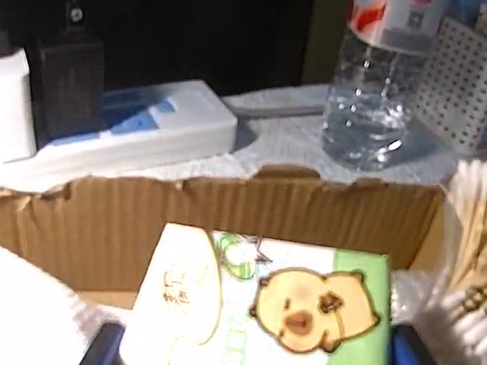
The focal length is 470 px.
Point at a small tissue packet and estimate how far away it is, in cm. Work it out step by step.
Position in the image: (246, 323)
Edge pixels: (134, 305), (389, 346)
Size in pixels = sqrt((389 - 134)^2 + (346 - 305)^2) = 258 px
Real size: about 6.2 cm
Distance = focal length * real size / size in pixels = 470 * 6.2 / 258 = 11.3 cm
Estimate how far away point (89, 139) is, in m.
0.291
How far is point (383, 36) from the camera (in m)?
0.292
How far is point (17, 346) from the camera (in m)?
0.146
